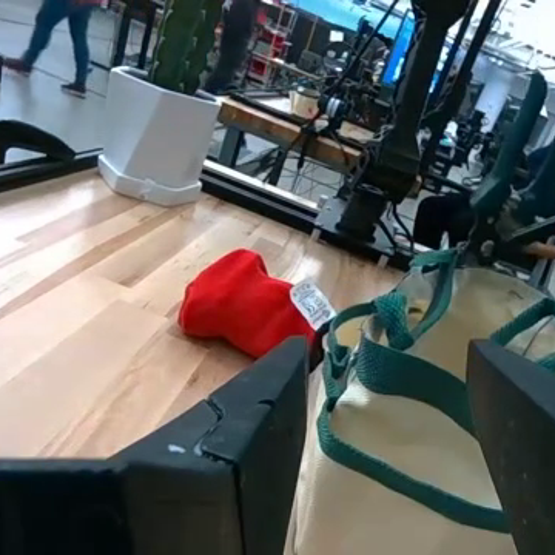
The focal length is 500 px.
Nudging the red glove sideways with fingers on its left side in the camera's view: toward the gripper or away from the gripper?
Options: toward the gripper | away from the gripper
toward the gripper

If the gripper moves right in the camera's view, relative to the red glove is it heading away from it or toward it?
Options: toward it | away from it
away from it

